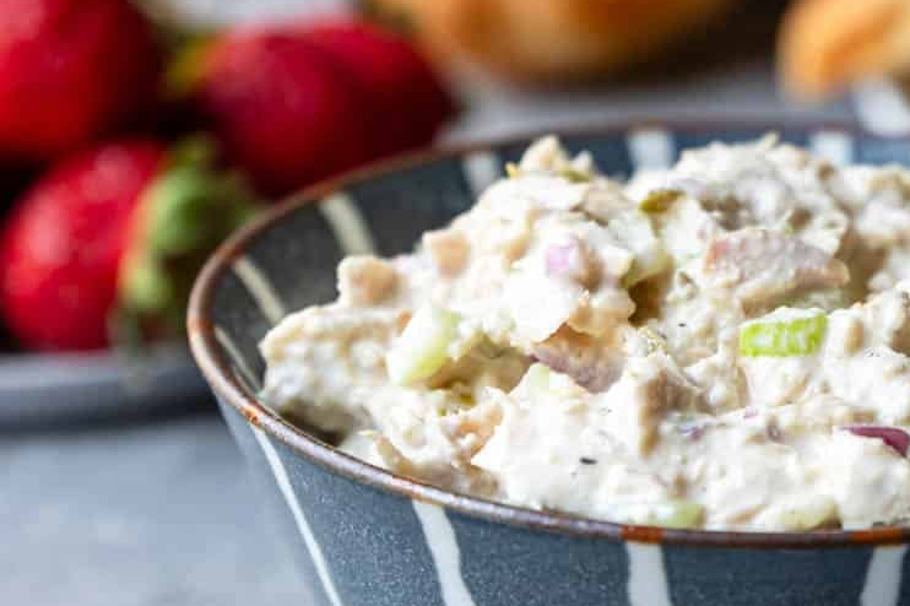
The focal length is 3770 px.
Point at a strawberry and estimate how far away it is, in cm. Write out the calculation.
Location: (313, 99)
Endpoints: (191, 99), (448, 97)
Apparent size = √((448 - 191)² + (99 - 97)²) = 257 px
Physical size ≈ 3.9 cm
Distance from the camera = focal length · physical size / apparent size = 3770 · 3.9 / 257 = 57.2 cm
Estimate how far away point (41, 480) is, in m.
0.534
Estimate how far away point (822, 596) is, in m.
0.390
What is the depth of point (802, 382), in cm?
40.8
